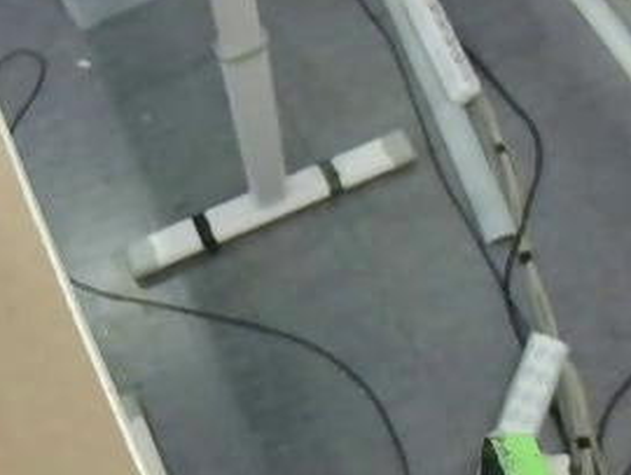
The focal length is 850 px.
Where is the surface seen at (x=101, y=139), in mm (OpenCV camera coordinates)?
(-382, -179, 1488)

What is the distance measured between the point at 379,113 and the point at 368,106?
0.025 m

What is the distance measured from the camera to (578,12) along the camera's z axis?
5.176 ft

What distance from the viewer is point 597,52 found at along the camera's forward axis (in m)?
1.535

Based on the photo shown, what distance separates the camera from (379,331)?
131.9cm

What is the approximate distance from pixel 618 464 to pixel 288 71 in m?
0.883

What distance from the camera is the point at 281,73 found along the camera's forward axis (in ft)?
5.023

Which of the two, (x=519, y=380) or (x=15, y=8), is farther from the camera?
(x=15, y=8)

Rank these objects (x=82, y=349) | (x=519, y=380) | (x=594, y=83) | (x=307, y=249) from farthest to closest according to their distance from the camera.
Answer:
(x=594, y=83)
(x=307, y=249)
(x=519, y=380)
(x=82, y=349)

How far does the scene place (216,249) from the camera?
4.554 feet

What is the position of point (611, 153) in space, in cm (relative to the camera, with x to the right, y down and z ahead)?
(52.4, -15.3, 144.2)

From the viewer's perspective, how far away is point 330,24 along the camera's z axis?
1.575 metres

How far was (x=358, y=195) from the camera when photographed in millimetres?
1420

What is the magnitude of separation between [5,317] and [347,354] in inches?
37.20

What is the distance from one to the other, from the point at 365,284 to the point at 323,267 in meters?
0.073

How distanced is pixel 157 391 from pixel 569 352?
0.648m

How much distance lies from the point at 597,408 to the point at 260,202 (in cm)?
62.2

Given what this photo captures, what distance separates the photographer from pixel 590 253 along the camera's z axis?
1.363 meters

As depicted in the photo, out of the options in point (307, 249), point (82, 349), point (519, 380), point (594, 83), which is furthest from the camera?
point (594, 83)

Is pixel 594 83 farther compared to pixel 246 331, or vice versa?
pixel 594 83

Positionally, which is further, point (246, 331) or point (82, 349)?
point (246, 331)

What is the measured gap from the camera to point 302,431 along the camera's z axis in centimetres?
125.6

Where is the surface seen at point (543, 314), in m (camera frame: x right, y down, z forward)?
(0.363, 0.119, 1.316)
